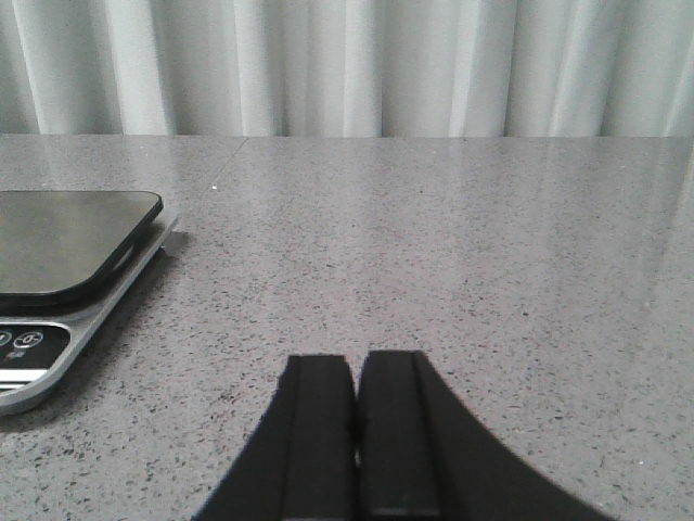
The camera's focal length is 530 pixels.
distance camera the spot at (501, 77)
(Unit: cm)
66.6 cm
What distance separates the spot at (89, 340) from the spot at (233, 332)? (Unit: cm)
7.5 cm
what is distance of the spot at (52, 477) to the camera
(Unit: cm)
20.5 cm
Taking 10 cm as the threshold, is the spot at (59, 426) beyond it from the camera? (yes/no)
yes
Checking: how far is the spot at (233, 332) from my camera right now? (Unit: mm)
291 mm
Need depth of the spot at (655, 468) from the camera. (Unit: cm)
21.0 cm
